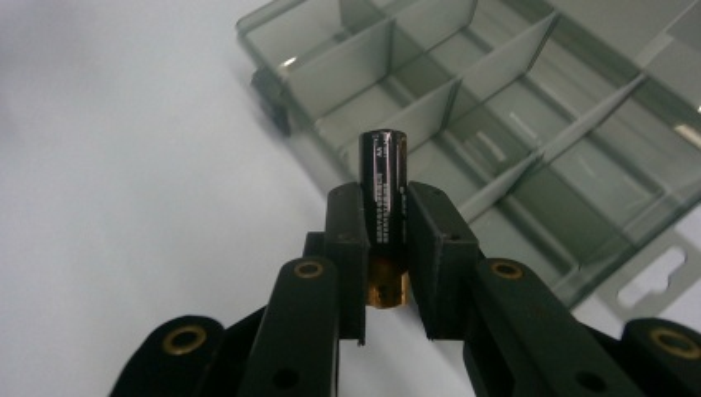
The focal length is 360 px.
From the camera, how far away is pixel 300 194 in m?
0.191

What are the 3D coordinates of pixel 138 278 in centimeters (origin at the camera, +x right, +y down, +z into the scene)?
(-10.7, 4.1, 18.1)

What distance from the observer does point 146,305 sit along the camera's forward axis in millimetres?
175

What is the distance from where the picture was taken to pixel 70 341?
6.75 inches

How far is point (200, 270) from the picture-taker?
0.180m

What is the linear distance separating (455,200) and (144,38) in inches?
9.09

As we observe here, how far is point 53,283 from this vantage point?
18.3cm

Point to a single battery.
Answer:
[382, 187]

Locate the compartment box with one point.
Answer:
(528, 131)

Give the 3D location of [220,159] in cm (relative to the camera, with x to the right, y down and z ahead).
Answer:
(-7.3, -2.2, 20.3)

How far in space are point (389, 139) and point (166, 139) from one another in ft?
0.541

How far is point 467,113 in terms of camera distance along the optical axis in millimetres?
170

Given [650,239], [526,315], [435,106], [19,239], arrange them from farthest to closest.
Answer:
[19,239] > [435,106] > [650,239] > [526,315]

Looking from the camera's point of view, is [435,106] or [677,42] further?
[677,42]

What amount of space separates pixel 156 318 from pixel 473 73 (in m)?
0.190

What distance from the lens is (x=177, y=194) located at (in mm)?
197

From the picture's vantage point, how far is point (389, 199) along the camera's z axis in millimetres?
99

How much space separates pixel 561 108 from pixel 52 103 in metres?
0.309

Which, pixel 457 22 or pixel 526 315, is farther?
pixel 457 22
